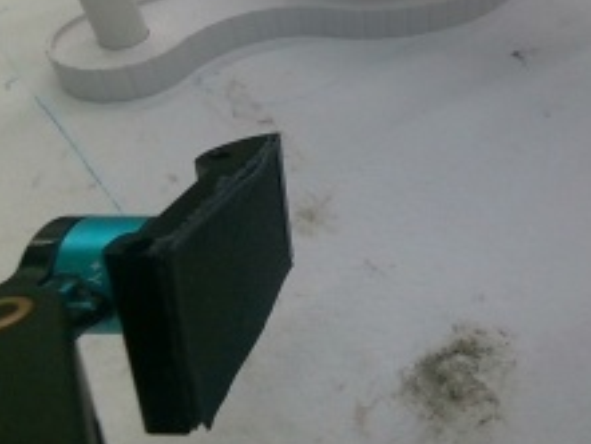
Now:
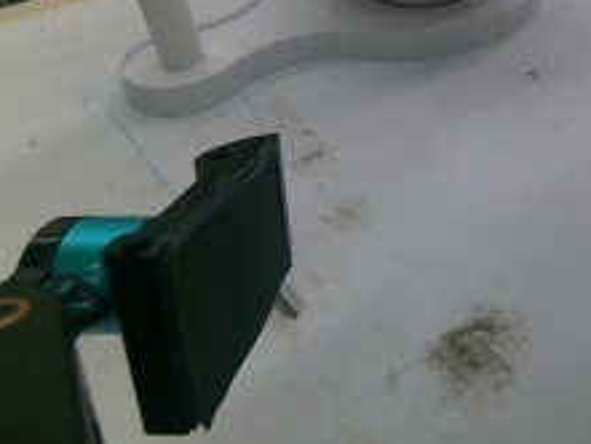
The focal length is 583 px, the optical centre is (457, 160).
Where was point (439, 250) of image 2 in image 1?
[415, 258]
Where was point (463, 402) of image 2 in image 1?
[443, 443]
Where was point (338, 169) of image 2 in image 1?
[300, 164]
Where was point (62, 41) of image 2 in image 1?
out of view
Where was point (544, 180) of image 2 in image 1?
[531, 176]
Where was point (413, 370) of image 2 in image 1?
[385, 404]
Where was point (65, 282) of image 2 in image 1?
on the gripper
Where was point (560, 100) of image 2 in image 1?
[547, 84]
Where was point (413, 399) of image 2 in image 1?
[384, 441]
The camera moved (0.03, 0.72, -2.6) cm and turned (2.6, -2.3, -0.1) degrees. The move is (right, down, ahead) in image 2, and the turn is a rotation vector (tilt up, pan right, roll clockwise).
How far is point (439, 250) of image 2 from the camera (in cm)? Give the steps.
Match in image 1: (415, 258)
Lens distortion: small
Corrected for the turn = (415, 258) rotated by (-2.6, 2.3, 0.1) degrees = (438, 285)
Shift in y = 285 - 250 = 35 px
Pixels from centre = 285 - 160 = 125 px
Depth = (focal length × move down - pixels from centre × move ahead) / shift = (583 × 0.72 - 125 × (-2.6)) / 35 = (419.76 - (-325)) / 35 = 744.76 / 35 = 21.3 cm
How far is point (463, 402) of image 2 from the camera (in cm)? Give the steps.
Match in image 1: (443, 443)
Lens distortion: small
Corrected for the turn = (443, 443) rotated by (-2.6, 2.3, 0.1) degrees = (466, 476)
Shift in y = 476 - 402 = 74 px
Pixels from centre = 476 - 160 = 316 px
Depth = (focal length × move down - pixels from centre × move ahead) / shift = (583 × 0.72 - 316 × (-2.6)) / 74 = (419.76 - (-821.6)) / 74 = 1241.36 / 74 = 16.8 cm
